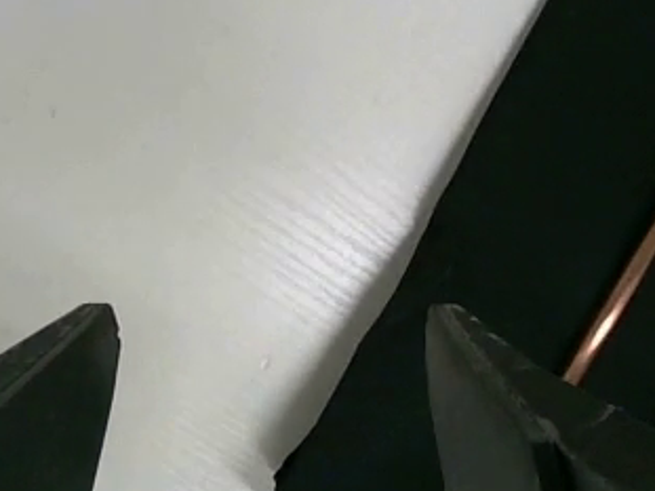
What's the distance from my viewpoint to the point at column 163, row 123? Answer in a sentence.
Along the camera's viewing axis, the point at column 163, row 123 is 26.9 cm out.

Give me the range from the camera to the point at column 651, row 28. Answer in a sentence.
Measured from the camera, the point at column 651, row 28 is 31.4 cm away.

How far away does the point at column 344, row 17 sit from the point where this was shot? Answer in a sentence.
From the viewpoint of this photo, the point at column 344, row 17 is 28.7 cm away.

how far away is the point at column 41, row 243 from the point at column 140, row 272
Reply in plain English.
Straight-line distance, the point at column 140, row 272 to the point at column 41, row 243: 3.2 cm.

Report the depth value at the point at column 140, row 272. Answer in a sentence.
The z-distance from the camera to the point at column 140, row 272 is 26.5 cm.

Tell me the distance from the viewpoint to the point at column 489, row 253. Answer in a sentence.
The distance between the lens and the point at column 489, row 253 is 29.1 cm.

